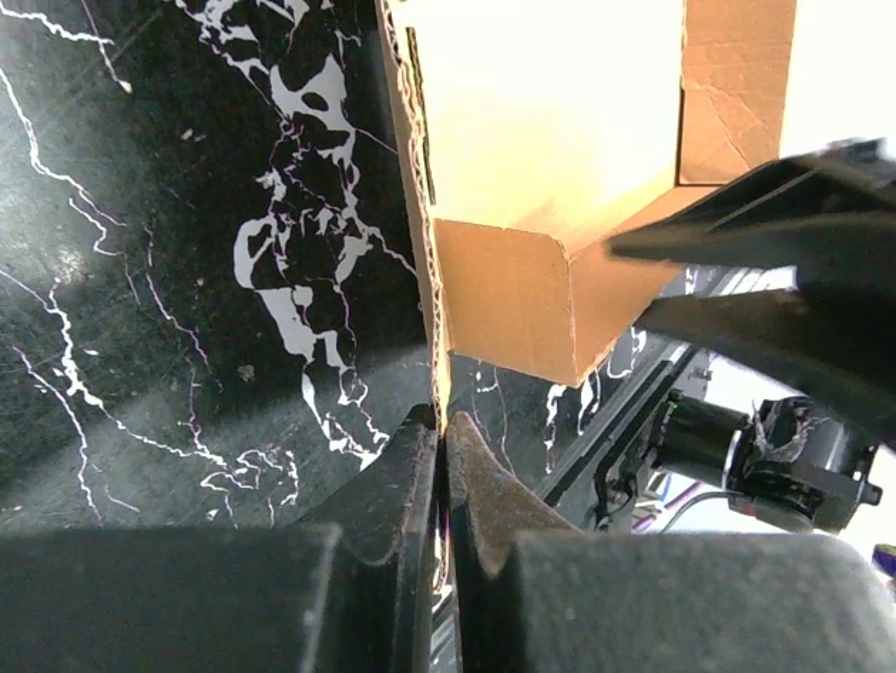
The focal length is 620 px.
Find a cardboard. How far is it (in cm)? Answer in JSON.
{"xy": [735, 29], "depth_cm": 35.7}
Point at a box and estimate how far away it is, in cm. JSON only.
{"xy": [534, 84], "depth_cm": 27.0}
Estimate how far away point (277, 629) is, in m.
0.030
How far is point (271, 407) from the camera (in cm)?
19.9
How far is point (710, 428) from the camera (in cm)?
46.2
